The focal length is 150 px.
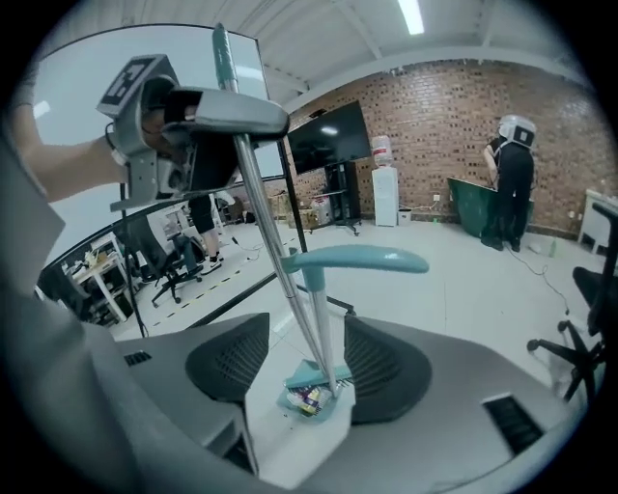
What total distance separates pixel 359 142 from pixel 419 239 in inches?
53.00

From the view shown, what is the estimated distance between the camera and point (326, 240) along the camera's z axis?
1951 millimetres

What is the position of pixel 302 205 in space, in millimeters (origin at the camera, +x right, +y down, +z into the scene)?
(-43, -982, 3365)

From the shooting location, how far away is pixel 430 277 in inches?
35.32

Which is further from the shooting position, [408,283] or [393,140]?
[393,140]

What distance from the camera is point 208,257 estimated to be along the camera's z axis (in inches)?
90.49

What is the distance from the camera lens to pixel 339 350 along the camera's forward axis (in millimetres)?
626

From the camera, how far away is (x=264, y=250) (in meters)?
2.07

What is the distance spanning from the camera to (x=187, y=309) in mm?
1083

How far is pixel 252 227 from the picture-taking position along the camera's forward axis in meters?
3.83

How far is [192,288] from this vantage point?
4.667 feet

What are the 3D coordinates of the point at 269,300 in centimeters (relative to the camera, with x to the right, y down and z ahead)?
(-26.8, 42.0, 107.6)

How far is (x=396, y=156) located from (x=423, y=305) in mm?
2107

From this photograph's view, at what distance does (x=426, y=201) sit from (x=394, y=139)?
103.4cm

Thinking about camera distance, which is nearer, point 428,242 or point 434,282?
point 434,282

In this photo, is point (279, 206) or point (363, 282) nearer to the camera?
point (363, 282)

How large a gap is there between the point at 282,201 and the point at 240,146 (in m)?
3.29

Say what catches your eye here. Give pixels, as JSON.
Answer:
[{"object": "dustpan", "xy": [323, 410]}, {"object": "floor", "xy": [483, 280]}]
